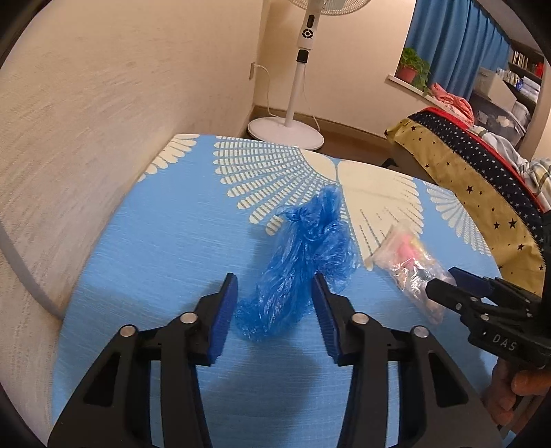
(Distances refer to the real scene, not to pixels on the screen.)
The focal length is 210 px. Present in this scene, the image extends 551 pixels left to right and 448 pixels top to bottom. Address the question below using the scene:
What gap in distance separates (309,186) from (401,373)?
17.8 centimetres

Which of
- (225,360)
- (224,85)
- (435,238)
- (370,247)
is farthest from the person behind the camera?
(224,85)

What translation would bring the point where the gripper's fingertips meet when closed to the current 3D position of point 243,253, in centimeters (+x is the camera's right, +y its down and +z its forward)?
(-2.2, -1.5, 1.4)

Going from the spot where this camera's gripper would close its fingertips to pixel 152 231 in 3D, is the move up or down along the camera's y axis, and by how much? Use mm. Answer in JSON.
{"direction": "up", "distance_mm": 30}

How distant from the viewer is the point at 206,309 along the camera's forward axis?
3.26 inches

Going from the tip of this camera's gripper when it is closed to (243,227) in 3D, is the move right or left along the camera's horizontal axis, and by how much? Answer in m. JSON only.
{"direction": "left", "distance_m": 0.025}

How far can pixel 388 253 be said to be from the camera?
0.170 m

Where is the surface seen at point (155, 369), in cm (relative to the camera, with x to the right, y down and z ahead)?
(-6.6, 7.8, 8.2)

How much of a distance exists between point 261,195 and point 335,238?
82 mm

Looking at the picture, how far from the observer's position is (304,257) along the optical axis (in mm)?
126

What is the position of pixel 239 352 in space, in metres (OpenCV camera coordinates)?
(-0.020, 0.070, 0.101)

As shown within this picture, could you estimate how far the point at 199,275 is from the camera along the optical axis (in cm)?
12.5

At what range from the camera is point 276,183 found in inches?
7.92

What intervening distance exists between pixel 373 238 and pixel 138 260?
0.190m

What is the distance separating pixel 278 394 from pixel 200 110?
0.386m

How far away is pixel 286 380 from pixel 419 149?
86.8cm

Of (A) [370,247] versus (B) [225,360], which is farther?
(A) [370,247]

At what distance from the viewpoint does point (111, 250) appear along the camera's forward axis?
0.115m

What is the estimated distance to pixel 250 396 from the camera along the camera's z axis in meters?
0.086

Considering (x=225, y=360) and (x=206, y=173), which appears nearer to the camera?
(x=225, y=360)

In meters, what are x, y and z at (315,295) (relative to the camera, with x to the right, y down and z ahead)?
(0.021, 0.037, 0.108)

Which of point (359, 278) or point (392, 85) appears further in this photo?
point (392, 85)

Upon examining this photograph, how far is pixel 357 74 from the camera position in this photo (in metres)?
0.916

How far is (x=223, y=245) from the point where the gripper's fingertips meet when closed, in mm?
44

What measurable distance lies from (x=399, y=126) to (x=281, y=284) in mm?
975

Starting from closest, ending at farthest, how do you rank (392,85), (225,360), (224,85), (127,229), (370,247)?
(225,360)
(127,229)
(370,247)
(224,85)
(392,85)

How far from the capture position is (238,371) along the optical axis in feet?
0.309
